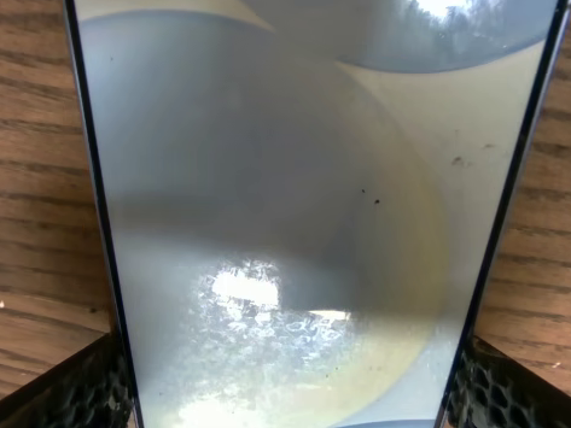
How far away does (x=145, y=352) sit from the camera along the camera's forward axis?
3.52 inches

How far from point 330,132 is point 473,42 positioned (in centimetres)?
2.7

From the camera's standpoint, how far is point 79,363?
0.249 ft

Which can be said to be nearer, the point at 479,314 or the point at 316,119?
the point at 316,119

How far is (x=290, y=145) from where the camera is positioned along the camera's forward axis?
0.229 ft

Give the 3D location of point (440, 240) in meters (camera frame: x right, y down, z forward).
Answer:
(0.030, 0.005, 0.076)

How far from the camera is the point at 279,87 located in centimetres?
6.6

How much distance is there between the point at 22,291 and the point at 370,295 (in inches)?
3.12

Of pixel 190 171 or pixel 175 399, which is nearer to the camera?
pixel 190 171

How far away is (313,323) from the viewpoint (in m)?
0.08

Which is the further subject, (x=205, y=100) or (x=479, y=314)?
(x=479, y=314)

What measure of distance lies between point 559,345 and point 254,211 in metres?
0.08

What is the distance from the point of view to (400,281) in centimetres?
7.9

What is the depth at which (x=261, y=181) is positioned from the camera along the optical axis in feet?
0.24

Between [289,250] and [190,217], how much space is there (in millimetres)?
20

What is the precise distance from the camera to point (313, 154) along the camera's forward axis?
70mm

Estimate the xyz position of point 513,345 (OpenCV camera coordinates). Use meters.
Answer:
(0.055, 0.032, 0.093)

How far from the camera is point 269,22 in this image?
0.206 ft

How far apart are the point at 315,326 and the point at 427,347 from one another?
0.03 m

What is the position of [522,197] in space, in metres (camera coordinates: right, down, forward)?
(0.048, -0.003, 0.077)
